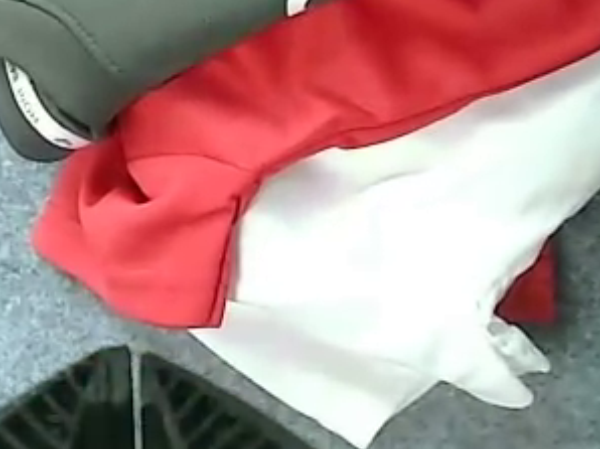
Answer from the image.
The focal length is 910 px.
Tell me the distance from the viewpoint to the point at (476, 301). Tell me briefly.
Looks like 9.5 inches.

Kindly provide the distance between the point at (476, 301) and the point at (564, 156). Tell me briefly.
roughly 1.7 inches

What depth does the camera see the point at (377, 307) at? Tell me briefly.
Approximately 9.7 inches.

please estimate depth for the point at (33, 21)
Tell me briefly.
Somewhere near 9.9 inches.

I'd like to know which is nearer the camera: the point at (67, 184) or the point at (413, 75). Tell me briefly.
That's the point at (413, 75).

